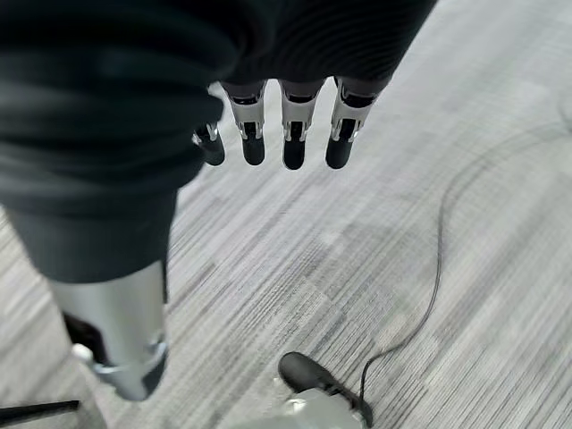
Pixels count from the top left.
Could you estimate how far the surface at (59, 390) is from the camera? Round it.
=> 75 cm from the camera.
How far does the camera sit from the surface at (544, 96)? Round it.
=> 67 cm.
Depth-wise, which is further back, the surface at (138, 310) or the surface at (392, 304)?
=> It would be the surface at (392, 304).
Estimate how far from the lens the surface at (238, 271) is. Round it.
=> Close to 72 cm.
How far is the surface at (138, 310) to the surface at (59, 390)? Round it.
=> Around 96 cm, point to point.
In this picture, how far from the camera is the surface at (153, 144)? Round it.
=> The depth is 5 cm.
